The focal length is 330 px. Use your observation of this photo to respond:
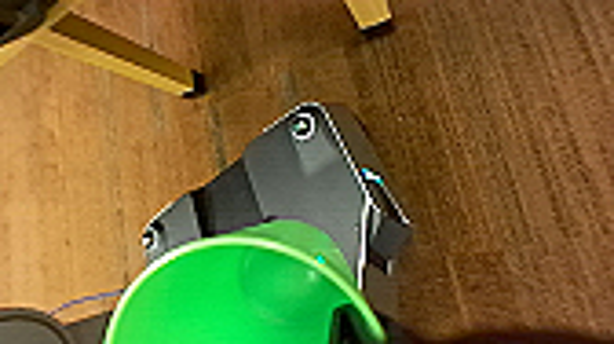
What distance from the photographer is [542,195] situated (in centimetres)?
71.2

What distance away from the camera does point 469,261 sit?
2.532ft

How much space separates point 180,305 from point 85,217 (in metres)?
1.70

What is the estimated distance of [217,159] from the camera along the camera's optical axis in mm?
1153

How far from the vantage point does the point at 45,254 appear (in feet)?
5.55

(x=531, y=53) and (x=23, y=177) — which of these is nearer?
(x=531, y=53)

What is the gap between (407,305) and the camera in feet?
2.73

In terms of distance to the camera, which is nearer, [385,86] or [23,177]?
[385,86]

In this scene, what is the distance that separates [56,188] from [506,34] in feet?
6.56

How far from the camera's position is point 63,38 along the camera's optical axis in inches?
30.81

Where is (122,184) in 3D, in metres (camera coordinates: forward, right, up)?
(1.414, -0.788, -0.055)

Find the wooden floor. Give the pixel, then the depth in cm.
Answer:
(513,166), 73.9 cm

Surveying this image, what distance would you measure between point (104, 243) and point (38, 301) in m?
0.66

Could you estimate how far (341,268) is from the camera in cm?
14.7

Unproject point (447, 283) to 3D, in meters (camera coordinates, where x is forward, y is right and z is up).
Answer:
(0.791, 0.339, -0.268)

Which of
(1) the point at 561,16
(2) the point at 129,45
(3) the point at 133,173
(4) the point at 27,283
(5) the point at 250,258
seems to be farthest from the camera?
(4) the point at 27,283

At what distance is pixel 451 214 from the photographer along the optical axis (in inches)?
31.20

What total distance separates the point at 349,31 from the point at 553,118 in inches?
21.58
